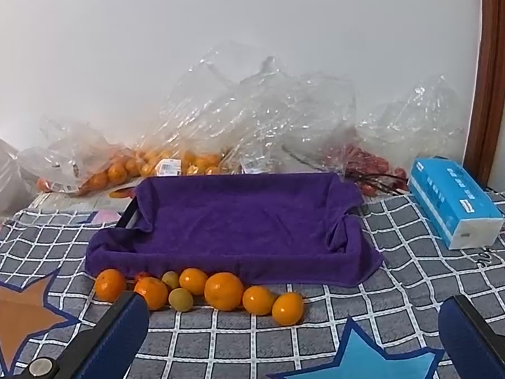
- the egg-shaped orange fruit @ 223,292 aperture needed: 4.3 cm.
- the blue tissue box @ 461,211 z-depth: 40.9 cm.
- distant one of the egg-shaped orange fruit @ 223,292, the purple towel @ 266,229: The purple towel.
